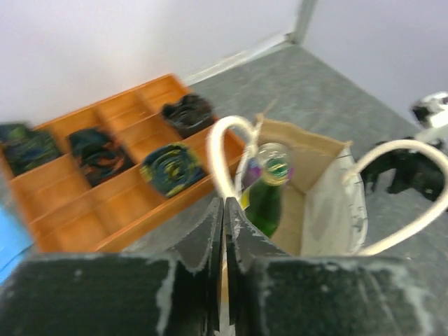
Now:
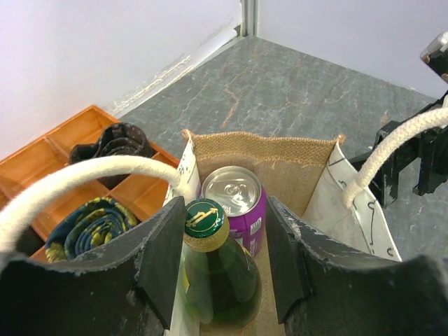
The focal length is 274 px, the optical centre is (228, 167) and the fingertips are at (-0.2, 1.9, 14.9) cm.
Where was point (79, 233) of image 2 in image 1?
[160, 162]
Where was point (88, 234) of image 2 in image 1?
[166, 164]
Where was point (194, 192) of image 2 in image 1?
[254, 153]
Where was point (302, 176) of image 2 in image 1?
[319, 160]
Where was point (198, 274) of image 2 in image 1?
[257, 197]
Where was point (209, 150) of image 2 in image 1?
[267, 130]
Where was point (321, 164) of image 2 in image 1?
[333, 155]
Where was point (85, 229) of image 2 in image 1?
[164, 161]
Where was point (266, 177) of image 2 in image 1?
[296, 156]
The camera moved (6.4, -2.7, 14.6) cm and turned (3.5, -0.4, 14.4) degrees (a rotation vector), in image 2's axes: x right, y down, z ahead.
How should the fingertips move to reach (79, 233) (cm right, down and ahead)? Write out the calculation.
Same point in image 1: (160, 162)
Lens distortion: small
Without the rotation = (160, 162) rotated by (-3.5, 0.4, -14.4) degrees = (165, 195)
Shift in x = 165 − 79 = 86 px
Pixels from centre = 165 − 228 = -63 px
Depth = (focal length × move right − pixels from centre × move ahead) / shift = (274 × 6.4 − (-63) × 14.6) / 86 = (1753.6 − (-919.8)) / 86 = 2673.4 / 86 = 31.1 cm
Right of the camera ≈ -17.1 cm
Down from the camera ≈ 7.6 cm
From the fingertips = (right, down, depth) − fingertips = (-17.1, 7.6, 31.1) − (-0.2, 1.9, 14.9) = (-16.9, 5.7, 16.2) cm
Between the fingers? no
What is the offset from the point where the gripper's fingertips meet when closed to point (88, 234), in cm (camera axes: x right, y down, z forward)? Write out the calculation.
Same point in image 1: (166, 164)
Lens distortion: small
Without the rotation = (166, 164) rotated by (-3.5, 0.4, -14.4) degrees = (171, 196)
Shift in x = 171 − 88 = 83 px
Pixels from centre = 171 − 228 = -57 px
Depth = (focal length × move right − pixels from centre × move ahead) / shift = (274 × 6.4 − (-57) × 14.6) / 83 = (1753.6 − (-832.2)) / 83 = 2585.8 / 83 = 31.2 cm
Right of the camera = (x − centre x) × depth / focal length = (88 − 228) × 31.2 / 274 = -15.9 cm
Down from the camera = (y − centre y) × depth / focal length = (234 − 167) × 31.2 / 274 = 7.6 cm
From the fingertips = (right, down, depth) − fingertips = (-15.9, 7.6, 31.2) − (-0.2, 1.9, 14.9) = (-15.7, 5.7, 16.3) cm
Between the fingers? no
